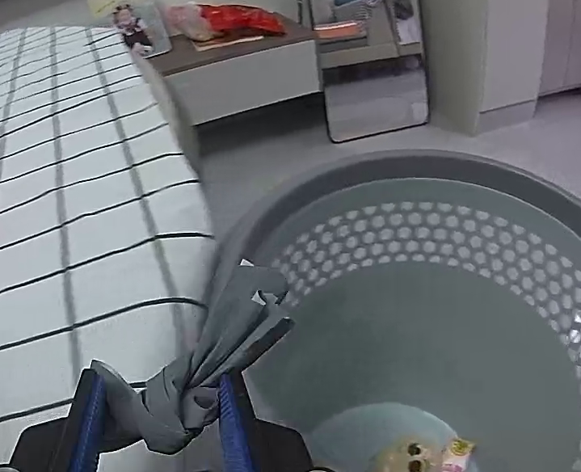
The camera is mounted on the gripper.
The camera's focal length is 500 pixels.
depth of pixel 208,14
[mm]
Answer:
Close to 1412 mm.
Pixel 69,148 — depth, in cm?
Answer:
Its depth is about 32.3 cm.
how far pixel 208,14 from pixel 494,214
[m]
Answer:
~1.312 m
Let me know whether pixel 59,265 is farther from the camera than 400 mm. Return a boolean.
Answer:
false
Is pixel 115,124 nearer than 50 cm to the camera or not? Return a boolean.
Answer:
true
